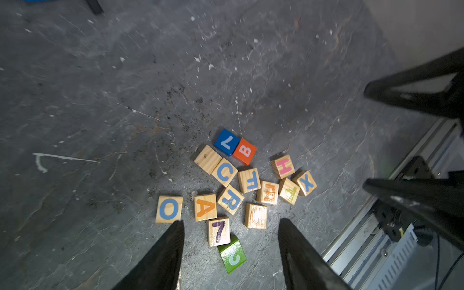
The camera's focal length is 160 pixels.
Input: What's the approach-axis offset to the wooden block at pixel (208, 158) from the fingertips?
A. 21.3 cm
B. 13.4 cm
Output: B
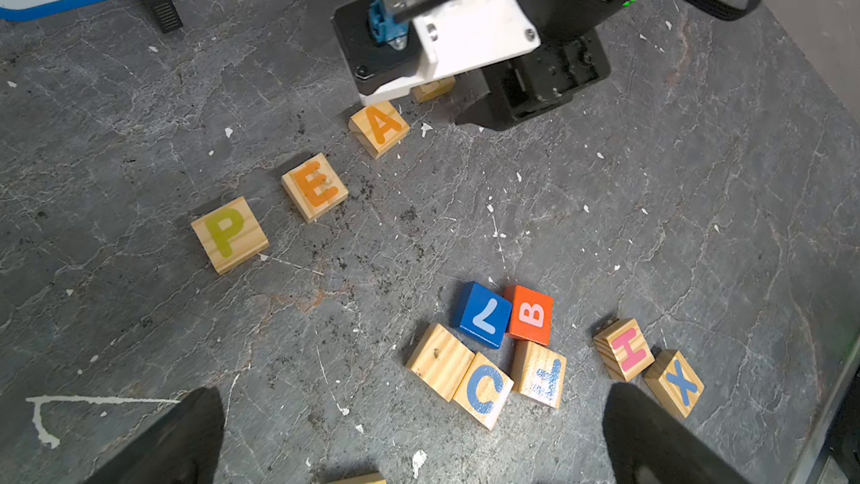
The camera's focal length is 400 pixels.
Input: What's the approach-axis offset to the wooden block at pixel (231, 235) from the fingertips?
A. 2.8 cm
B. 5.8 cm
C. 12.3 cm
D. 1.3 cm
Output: C
